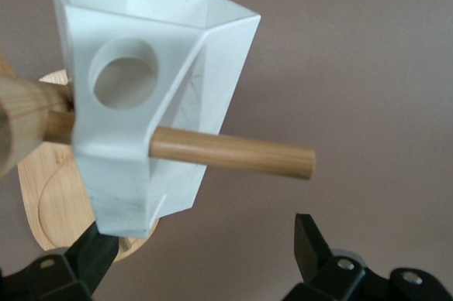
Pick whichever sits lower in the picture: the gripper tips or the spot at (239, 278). the spot at (239, 278)
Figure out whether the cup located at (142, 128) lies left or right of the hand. left
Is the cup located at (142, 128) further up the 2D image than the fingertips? yes
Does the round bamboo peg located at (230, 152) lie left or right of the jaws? right
